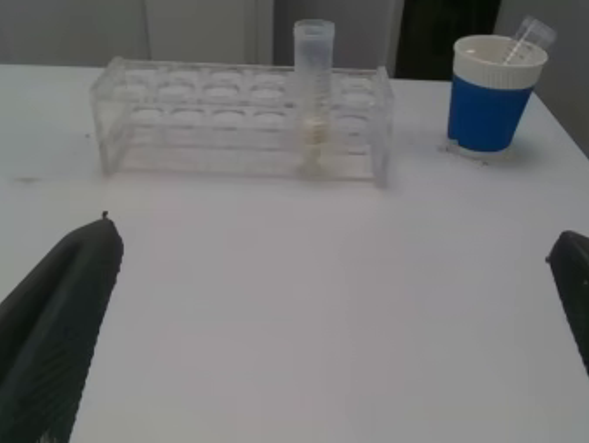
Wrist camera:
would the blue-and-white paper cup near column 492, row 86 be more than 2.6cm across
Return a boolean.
true
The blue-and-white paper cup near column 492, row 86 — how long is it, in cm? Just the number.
10.2
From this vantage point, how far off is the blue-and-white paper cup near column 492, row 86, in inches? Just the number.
18.6
